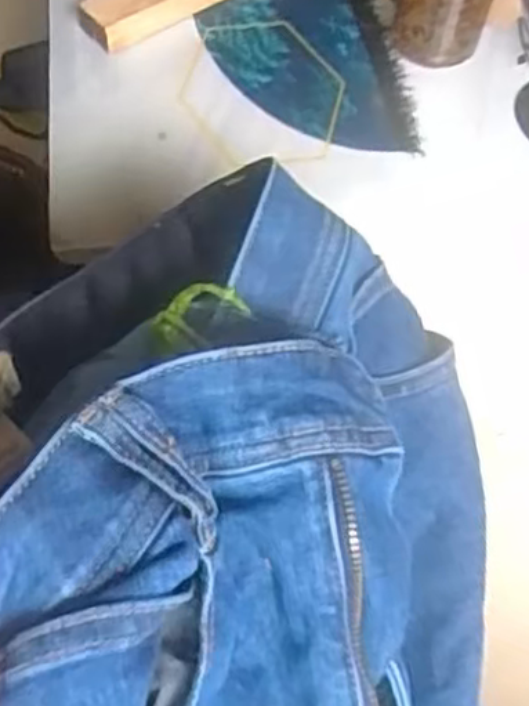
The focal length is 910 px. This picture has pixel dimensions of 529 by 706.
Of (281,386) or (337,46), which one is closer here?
(281,386)

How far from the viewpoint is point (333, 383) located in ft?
1.11

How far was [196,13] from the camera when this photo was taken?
705mm

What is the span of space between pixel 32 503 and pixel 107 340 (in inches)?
5.67

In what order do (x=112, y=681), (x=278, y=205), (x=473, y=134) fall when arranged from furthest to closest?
(x=473, y=134) > (x=278, y=205) > (x=112, y=681)

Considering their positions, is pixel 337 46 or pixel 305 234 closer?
pixel 305 234

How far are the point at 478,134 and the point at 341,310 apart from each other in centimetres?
33.3

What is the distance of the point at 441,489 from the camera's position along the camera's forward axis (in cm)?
39.0

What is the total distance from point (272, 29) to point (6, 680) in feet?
1.88

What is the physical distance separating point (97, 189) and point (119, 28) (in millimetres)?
128

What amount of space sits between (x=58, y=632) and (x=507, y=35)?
2.026ft

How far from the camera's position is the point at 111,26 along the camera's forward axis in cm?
66.1

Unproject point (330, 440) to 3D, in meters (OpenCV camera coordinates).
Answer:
(0.022, 0.028, 0.325)

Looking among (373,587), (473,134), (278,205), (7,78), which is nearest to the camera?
(373,587)

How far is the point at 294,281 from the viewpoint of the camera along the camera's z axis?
0.38m

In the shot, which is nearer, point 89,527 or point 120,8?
point 89,527

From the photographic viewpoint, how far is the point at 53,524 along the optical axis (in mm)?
269

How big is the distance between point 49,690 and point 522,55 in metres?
0.61

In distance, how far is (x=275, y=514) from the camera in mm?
319

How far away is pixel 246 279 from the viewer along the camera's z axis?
37.9 cm

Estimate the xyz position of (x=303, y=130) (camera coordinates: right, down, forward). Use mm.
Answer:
(29, -165, 661)

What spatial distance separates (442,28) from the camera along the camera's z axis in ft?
2.19

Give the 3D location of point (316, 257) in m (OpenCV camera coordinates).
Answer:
(0.022, -0.041, 0.382)
